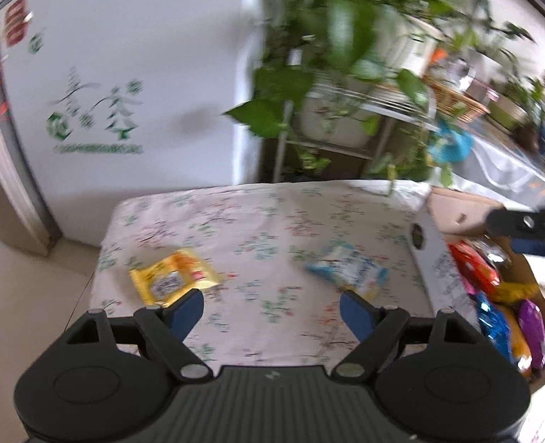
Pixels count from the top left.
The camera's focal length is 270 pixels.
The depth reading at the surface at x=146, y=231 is 32cm.
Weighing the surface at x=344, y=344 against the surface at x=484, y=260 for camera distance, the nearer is the surface at x=344, y=344.
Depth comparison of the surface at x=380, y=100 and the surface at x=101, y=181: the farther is the surface at x=101, y=181.
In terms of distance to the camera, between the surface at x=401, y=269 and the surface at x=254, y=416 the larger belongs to the surface at x=401, y=269.
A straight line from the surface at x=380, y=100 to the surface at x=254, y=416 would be 42cm long.
